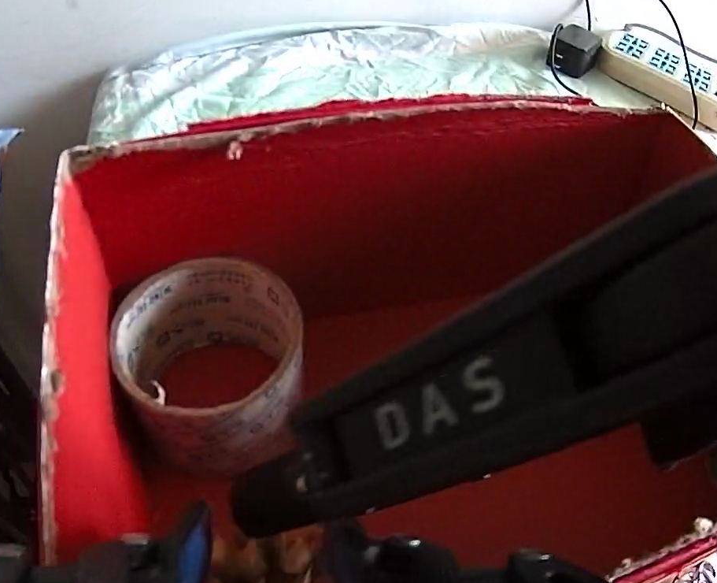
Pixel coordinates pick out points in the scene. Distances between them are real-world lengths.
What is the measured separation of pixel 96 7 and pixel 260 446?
0.473 meters

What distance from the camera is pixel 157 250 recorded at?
0.248 m

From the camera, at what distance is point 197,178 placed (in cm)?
22.6

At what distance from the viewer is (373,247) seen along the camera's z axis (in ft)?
0.942

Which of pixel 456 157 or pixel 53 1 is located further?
pixel 53 1

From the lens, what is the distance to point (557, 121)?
26.0cm

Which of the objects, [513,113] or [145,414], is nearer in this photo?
[145,414]

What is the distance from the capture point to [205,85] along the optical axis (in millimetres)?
491

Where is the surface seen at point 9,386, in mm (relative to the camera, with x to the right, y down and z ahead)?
(-384, 97, 561)

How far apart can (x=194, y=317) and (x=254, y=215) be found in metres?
0.065

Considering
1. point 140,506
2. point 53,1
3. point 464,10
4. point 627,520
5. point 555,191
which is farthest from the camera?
point 464,10

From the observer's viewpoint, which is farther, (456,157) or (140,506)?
(456,157)

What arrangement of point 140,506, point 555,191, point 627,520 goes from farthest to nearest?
1. point 555,191
2. point 627,520
3. point 140,506

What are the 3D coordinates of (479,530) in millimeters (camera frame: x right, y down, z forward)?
(57, 105, 245)

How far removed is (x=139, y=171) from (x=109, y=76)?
38.1 cm

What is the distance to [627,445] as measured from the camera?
0.275 metres

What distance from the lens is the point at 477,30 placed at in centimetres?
58.8

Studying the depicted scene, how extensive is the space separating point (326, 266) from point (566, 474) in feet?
0.511

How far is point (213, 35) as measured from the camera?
0.546m

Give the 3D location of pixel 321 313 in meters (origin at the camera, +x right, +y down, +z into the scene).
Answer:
(-0.020, 0.012, 0.313)

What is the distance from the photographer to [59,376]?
0.141 meters

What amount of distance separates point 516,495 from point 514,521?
0.013 meters

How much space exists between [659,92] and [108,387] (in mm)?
611
